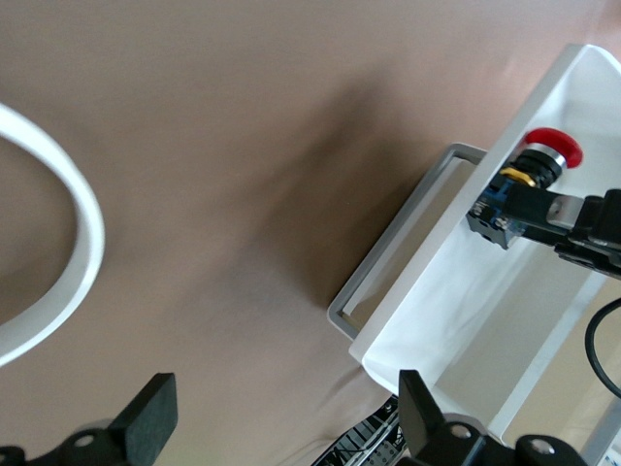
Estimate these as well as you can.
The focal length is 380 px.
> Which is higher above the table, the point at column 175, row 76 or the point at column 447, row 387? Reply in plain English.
It's the point at column 447, row 387.
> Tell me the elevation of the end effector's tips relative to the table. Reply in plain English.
I'd estimate 6.1 inches.
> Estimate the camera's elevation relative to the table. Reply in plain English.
The camera is at 9.1 inches.
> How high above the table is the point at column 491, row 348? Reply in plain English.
Its height is 6.9 inches.
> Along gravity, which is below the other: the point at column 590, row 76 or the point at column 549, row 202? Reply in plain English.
The point at column 590, row 76 is lower.
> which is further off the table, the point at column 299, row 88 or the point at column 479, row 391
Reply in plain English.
It's the point at column 479, row 391.
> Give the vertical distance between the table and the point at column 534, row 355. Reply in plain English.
Its height is 8.3 inches.
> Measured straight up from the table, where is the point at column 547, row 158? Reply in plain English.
It's 6.0 inches up.
